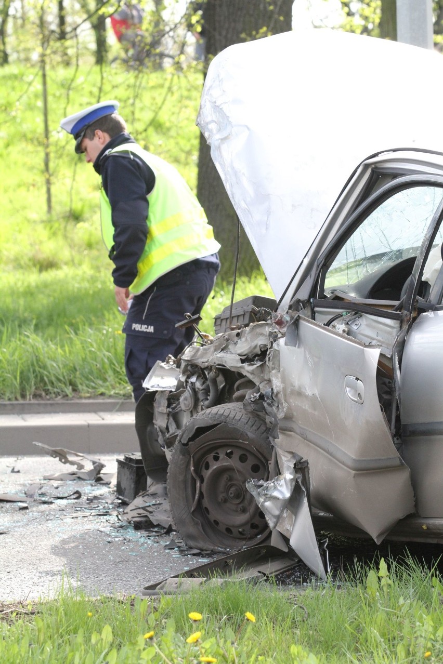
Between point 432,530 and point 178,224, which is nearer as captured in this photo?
point 432,530

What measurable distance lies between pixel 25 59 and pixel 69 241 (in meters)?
11.0

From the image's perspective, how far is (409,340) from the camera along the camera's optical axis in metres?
6.62

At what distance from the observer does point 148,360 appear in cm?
1128

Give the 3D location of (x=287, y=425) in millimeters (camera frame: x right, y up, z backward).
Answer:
(273, -388, -7414)

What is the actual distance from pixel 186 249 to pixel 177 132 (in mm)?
20363

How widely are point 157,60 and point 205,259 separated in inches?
495

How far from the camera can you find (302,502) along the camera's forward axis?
23.0 feet

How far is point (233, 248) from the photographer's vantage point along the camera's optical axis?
835 inches

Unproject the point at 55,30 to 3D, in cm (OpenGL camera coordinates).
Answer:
(-225, 409, -2423)

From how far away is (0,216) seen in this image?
3397cm

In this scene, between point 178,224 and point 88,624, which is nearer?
point 88,624

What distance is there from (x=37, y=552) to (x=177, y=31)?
631 inches

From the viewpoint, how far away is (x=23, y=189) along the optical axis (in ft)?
120

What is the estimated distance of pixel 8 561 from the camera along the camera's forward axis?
8195mm

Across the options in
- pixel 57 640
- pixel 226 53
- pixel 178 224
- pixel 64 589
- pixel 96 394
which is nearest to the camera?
pixel 57 640

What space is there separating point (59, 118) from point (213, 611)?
35731mm

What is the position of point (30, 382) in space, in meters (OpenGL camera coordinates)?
(-1.63, -0.43, -15.23)

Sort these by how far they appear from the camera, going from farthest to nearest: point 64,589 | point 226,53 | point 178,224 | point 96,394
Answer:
point 96,394 > point 178,224 > point 226,53 > point 64,589

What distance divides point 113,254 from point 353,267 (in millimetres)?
3842

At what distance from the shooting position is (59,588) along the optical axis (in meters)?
6.74

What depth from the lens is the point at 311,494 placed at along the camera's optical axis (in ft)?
23.5

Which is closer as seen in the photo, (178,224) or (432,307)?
(432,307)
